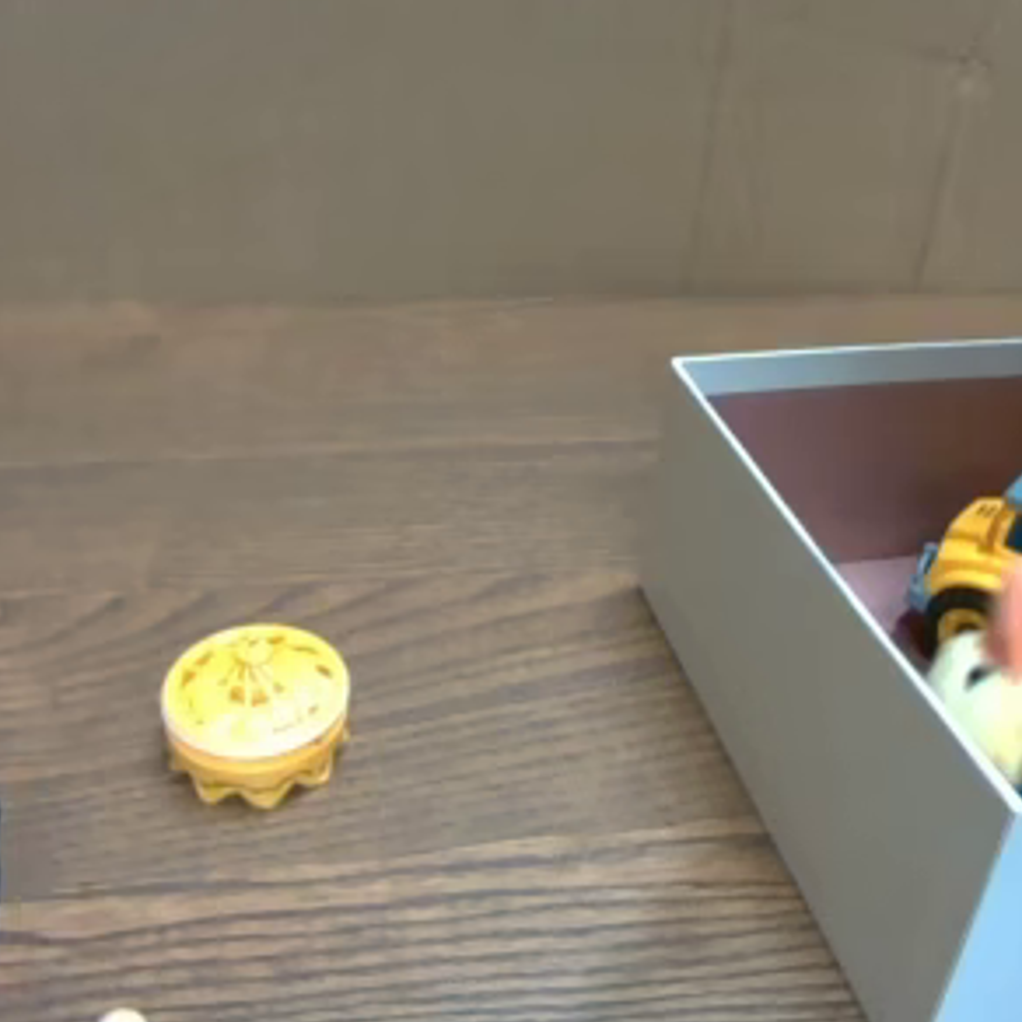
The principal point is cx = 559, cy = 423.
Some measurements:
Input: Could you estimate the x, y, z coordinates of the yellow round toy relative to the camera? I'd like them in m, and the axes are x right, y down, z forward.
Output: -0.083, 0.071, 0.318
